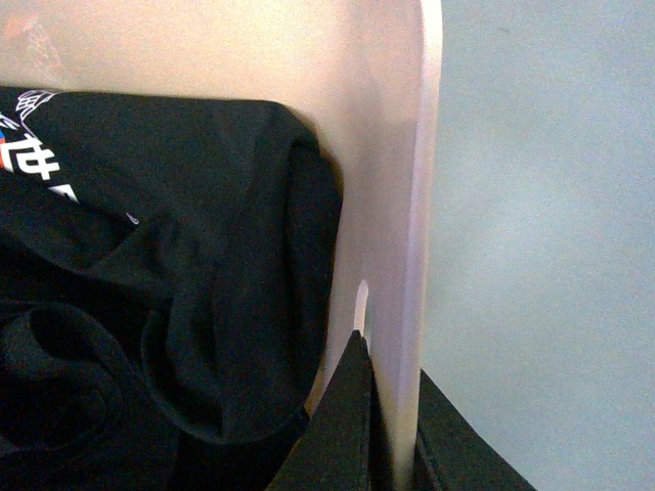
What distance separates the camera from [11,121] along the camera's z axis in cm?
22.3

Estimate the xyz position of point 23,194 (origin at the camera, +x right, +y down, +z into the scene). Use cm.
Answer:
(-17.0, -3.1, 22.5)

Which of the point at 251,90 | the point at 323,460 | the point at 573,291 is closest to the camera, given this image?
the point at 323,460

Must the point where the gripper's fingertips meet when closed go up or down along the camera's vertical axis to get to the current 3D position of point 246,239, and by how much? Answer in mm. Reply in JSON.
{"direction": "up", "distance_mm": 27}

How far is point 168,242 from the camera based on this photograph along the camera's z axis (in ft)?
0.699

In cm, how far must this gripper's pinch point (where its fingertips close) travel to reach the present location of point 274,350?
7.2

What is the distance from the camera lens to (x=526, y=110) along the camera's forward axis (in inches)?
13.27

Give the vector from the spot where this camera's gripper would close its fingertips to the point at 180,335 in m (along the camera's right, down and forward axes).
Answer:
(-0.077, 0.017, 0.091)

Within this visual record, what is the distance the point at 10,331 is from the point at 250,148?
0.511ft

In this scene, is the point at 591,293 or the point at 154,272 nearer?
the point at 154,272

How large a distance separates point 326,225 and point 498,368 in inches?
8.61

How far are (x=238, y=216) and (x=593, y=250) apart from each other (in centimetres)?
29.6

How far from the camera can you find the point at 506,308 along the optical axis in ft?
1.066

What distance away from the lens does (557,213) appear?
13.13 inches

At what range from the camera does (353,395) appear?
7.4 centimetres

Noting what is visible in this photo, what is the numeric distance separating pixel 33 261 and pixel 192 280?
0.346 feet

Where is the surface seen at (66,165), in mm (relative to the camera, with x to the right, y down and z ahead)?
(-144, -47, 222)

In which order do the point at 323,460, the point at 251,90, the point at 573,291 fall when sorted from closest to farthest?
the point at 323,460 → the point at 251,90 → the point at 573,291

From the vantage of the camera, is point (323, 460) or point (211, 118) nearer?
point (323, 460)

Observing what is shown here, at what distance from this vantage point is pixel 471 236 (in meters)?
0.327

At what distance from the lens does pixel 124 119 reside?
0.207 m

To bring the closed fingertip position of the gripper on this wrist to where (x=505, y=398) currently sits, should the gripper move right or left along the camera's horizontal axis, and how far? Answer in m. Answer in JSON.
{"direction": "right", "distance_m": 0.132}

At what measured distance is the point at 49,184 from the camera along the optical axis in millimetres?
227

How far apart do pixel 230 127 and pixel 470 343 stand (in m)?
0.242

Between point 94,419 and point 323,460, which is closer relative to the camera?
point 323,460

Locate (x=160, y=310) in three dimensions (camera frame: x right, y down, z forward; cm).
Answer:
(-9.2, 3.3, 22.2)

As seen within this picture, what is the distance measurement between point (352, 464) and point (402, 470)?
0.014m
